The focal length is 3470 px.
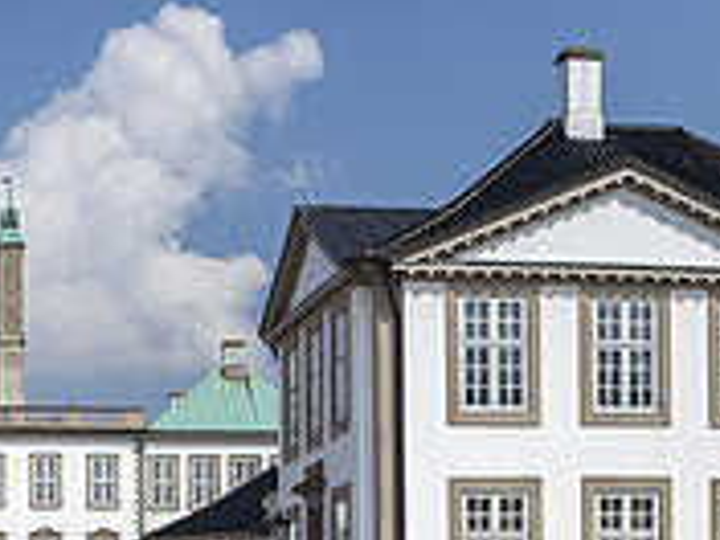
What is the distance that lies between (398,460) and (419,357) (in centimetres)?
142

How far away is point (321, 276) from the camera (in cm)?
5222

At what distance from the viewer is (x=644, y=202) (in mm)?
48797

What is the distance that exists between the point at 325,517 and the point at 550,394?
5.61 metres

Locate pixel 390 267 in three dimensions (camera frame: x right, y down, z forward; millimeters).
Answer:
(381, -28, 47598)

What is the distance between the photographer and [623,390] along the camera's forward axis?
4883 cm

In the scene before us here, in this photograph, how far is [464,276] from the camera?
4790 centimetres

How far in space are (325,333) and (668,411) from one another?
573 centimetres

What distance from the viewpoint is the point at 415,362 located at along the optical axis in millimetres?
47936

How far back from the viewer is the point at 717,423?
4919 cm

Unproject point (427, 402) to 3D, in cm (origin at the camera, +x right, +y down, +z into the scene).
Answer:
(88, 180, 4803)

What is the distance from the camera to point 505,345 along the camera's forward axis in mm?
48413

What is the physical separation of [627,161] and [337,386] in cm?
542

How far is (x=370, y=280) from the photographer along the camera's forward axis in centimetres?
4799

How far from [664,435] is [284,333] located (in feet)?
30.7

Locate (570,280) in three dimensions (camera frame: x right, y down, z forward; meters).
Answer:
(2.78, 0.14, 48.32)

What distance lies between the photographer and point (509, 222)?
48017 millimetres
